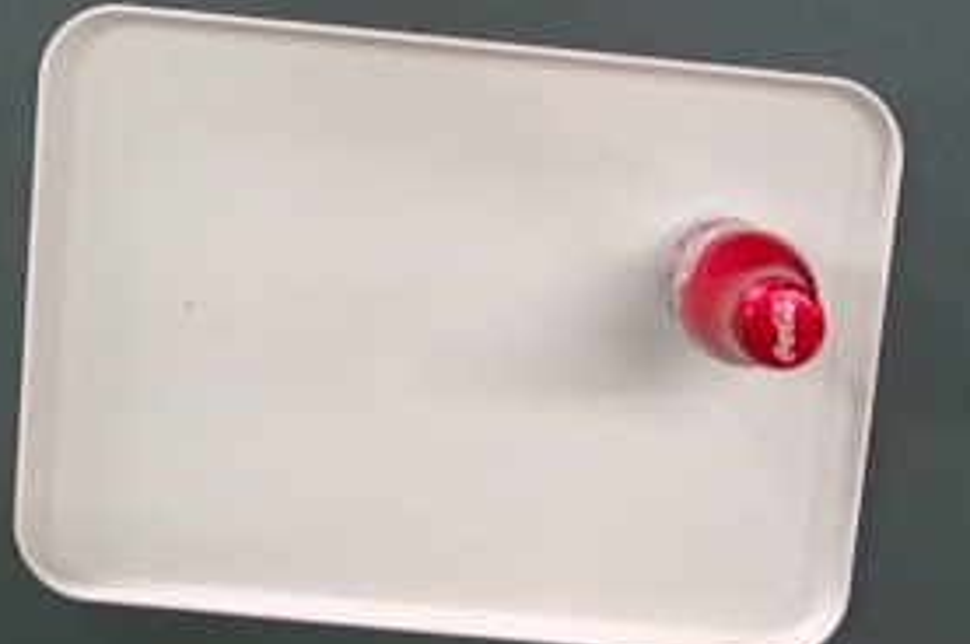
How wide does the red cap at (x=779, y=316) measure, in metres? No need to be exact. 0.03 metres
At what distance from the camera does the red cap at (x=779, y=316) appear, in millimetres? 453 millimetres
